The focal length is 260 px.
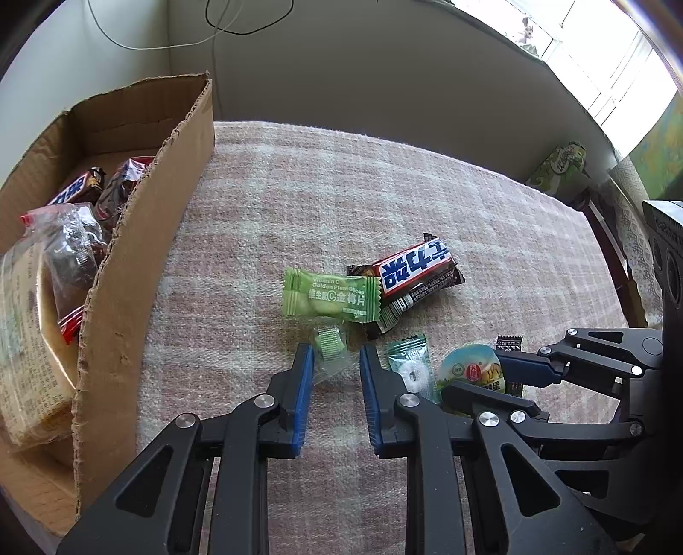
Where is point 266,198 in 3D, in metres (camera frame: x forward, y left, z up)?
(0.161, 0.046, 0.056)

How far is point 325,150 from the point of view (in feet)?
0.65

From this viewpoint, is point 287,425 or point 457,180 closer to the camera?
point 287,425

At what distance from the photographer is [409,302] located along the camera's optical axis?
133 mm

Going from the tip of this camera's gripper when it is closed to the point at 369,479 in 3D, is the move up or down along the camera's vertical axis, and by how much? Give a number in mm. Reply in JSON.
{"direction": "down", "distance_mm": 62}

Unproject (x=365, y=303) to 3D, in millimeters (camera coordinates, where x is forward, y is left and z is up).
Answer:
(126, -14, -9)

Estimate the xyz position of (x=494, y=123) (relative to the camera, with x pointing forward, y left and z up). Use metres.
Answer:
(0.533, -0.443, 0.450)

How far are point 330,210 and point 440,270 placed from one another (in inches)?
3.16

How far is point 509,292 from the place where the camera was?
7.05 inches

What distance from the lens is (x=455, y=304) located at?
161mm

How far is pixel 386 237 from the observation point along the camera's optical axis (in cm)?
17.0

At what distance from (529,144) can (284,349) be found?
916 mm

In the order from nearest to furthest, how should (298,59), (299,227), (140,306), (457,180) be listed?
1. (140,306)
2. (299,227)
3. (457,180)
4. (298,59)

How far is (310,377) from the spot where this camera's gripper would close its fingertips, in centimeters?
3.0

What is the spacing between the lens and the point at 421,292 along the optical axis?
13.6cm

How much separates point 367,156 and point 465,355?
0.17 meters

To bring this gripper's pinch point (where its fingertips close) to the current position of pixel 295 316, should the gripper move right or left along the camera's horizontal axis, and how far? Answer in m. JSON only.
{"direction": "left", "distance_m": 0.019}

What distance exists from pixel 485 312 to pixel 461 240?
2.35 inches

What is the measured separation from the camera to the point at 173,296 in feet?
0.40

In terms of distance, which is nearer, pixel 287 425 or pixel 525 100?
pixel 287 425

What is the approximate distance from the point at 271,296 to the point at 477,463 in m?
0.12

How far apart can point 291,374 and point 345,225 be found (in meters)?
0.10

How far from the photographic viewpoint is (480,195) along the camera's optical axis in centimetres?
22.3

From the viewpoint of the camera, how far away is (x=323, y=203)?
0.17 meters

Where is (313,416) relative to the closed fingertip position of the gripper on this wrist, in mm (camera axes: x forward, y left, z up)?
(-15, 11, -29)

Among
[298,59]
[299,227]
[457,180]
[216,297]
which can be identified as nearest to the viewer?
[216,297]

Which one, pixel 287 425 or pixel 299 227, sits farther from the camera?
pixel 299 227
